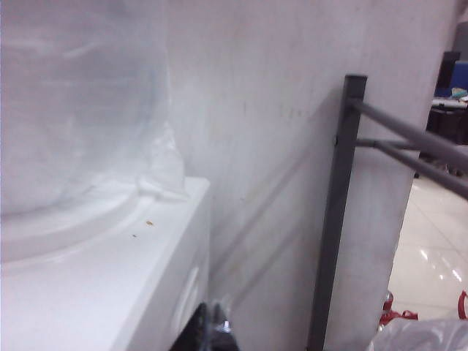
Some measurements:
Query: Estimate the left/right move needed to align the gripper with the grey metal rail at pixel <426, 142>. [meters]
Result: Just about 0.110 m right.
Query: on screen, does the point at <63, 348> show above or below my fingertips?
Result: The point at <63, 348> appears below the fingertips in the photo.
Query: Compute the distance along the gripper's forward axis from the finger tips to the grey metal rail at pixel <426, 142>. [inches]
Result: It's 4.2 in.
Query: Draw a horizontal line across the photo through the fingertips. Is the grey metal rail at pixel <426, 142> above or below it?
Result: The grey metal rail at pixel <426, 142> appears above the fingertips in the photo.
